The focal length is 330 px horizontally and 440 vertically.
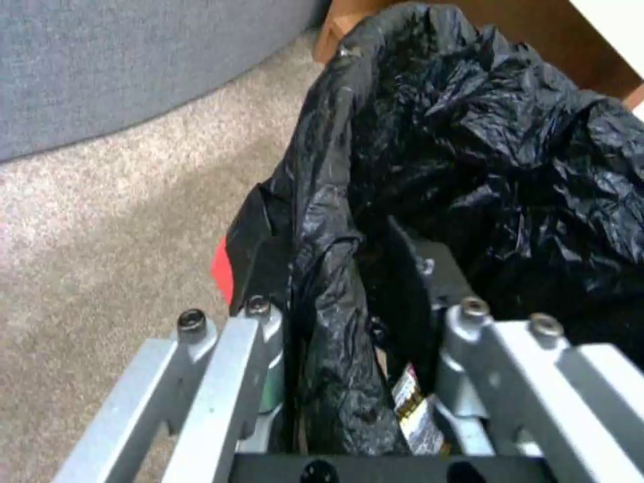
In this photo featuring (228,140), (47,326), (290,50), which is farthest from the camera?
(290,50)

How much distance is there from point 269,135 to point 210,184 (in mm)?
115

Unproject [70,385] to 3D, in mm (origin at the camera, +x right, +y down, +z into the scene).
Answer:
(-201, 87, 259)

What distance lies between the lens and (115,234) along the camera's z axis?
1.058ft

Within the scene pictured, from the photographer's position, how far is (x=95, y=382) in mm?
268

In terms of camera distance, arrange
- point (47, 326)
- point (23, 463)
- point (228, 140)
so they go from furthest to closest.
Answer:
point (228, 140) → point (47, 326) → point (23, 463)

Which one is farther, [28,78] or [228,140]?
[228,140]

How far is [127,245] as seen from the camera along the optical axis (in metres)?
0.32

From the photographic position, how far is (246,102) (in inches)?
18.82

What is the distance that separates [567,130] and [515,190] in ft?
0.12

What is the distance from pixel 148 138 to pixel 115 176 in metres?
0.06

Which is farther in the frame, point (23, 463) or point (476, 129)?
point (23, 463)

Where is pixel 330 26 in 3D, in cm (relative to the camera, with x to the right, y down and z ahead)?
(1.6, -28.0, 56.6)

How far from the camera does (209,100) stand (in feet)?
1.47

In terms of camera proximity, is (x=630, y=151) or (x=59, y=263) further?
(x=59, y=263)

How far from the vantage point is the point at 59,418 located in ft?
0.82

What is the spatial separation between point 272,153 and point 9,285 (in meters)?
0.29

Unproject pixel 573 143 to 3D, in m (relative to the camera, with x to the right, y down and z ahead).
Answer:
(0.146, -0.042, 0.187)

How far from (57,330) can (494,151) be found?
0.34 m

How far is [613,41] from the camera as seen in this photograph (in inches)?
14.14

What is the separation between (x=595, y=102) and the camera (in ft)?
0.60

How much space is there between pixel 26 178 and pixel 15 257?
0.07 m

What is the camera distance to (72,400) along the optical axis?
10.08 inches
